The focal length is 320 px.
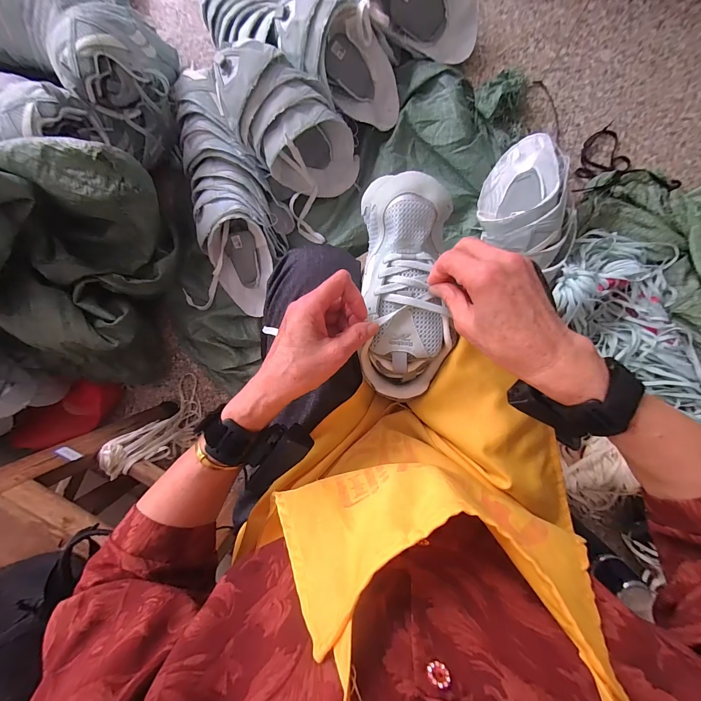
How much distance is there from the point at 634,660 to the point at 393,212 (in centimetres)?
37.4

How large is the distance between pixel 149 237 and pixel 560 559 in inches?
32.19

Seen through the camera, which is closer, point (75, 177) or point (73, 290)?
point (75, 177)

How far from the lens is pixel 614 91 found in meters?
0.696

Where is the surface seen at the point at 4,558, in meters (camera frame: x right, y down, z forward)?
(-0.458, 0.275, 0.427)

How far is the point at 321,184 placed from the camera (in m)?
0.739

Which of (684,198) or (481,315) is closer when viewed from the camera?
(481,315)

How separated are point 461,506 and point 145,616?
238 millimetres

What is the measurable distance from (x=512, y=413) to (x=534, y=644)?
193mm

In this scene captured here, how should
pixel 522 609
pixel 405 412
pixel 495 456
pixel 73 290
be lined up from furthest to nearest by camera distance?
pixel 73 290 > pixel 405 412 > pixel 495 456 > pixel 522 609

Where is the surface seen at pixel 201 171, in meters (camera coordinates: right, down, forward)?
(-0.309, -0.369, 0.667)

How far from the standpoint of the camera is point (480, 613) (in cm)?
19.8

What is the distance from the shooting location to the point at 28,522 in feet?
1.362

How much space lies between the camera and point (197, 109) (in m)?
0.629

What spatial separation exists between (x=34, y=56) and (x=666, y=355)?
1.256 m

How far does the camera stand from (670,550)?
0.278 m

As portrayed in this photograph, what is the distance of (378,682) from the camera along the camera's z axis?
16.9 cm

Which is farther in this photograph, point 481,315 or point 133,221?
point 133,221

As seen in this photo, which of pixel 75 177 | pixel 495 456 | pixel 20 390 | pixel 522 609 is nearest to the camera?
pixel 522 609

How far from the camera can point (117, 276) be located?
2.173 feet

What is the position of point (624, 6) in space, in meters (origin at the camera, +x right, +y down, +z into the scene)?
(0.583, -0.731, 0.687)

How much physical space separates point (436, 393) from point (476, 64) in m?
0.797

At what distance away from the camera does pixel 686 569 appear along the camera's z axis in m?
0.250
